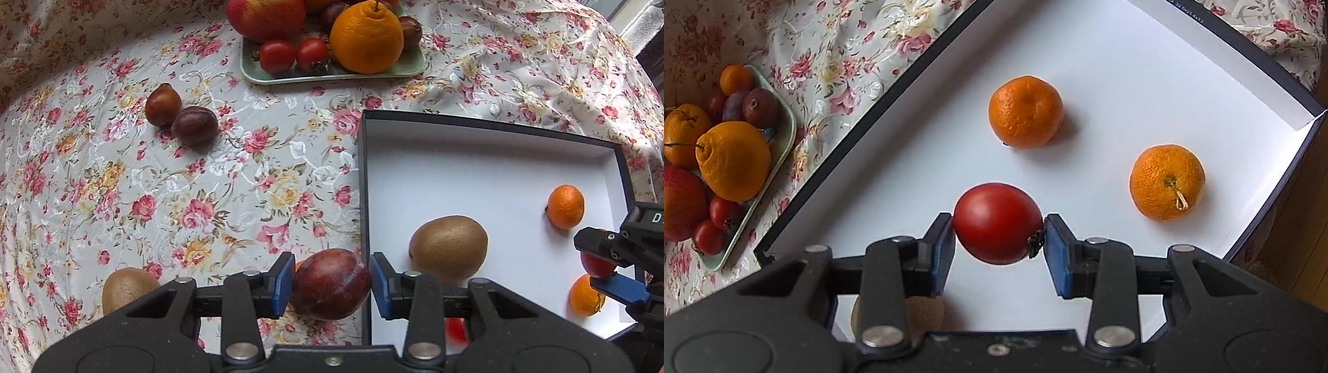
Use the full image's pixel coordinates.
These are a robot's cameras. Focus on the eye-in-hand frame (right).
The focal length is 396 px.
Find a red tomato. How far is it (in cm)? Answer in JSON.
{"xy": [997, 230], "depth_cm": 12.1}
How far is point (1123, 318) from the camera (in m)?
0.061
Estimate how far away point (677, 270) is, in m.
0.311
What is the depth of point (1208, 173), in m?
0.214
